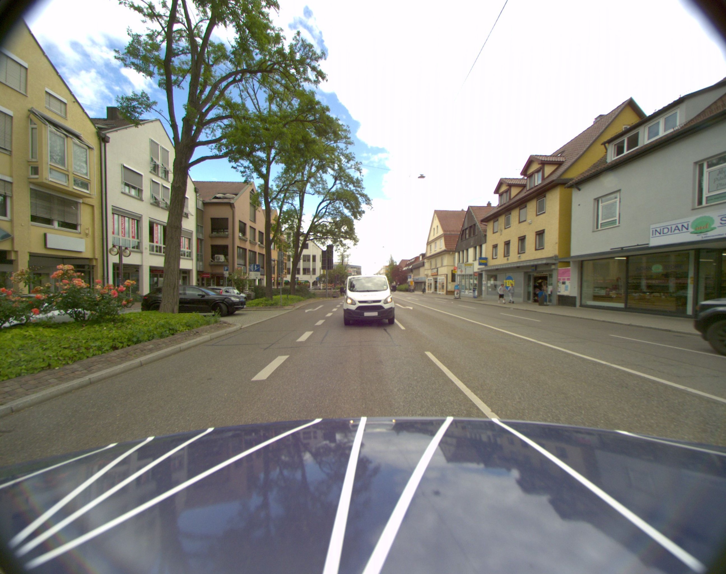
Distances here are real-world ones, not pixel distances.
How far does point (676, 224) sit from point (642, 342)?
6823mm

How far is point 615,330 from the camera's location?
31.5 ft

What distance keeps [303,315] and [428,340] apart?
8794 mm

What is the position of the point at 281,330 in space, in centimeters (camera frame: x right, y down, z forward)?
(-316, 155, 976)

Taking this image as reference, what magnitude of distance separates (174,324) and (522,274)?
2443 centimetres

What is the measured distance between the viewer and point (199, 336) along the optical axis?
7.77 meters

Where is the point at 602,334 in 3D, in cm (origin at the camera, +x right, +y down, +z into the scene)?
(821, 153, 879)

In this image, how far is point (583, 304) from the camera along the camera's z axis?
638 inches

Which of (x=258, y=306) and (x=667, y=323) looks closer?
(x=667, y=323)

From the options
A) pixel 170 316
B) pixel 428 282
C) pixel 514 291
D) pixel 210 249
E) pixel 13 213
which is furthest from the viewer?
pixel 428 282

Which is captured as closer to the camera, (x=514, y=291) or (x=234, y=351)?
(x=234, y=351)

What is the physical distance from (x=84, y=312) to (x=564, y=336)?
12939 mm

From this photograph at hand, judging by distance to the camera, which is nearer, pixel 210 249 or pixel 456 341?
pixel 456 341

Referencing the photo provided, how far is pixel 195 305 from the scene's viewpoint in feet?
43.6

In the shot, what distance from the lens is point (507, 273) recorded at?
79.1 ft

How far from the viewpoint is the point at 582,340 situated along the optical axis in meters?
7.44

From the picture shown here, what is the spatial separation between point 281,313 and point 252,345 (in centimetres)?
863

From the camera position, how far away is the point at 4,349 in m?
4.57

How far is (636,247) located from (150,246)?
33.0 metres

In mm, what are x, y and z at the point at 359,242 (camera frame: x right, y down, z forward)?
(-464, -4793, 25706)

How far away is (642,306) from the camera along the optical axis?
526 inches

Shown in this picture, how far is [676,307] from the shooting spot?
1193cm

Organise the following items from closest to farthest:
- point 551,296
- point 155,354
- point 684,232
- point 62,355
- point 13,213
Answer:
point 62,355
point 155,354
point 684,232
point 13,213
point 551,296
